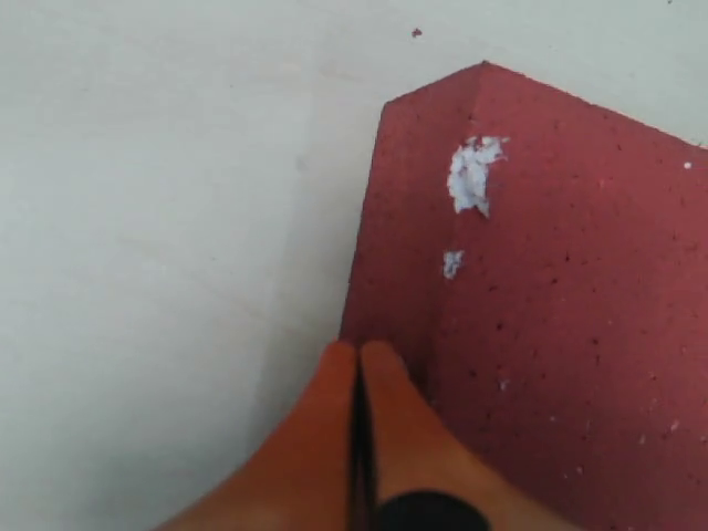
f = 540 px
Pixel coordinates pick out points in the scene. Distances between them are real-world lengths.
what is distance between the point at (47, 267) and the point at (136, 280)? Around 2.0cm
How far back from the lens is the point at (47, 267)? Around 12.9cm
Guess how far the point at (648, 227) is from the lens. Around 12.9cm
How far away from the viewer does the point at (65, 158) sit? Around 13.0cm
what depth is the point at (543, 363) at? Around 11.9cm
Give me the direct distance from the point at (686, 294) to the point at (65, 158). Around 15.3cm
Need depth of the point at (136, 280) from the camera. Around 13.7cm
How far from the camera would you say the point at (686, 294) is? Around 13.5cm
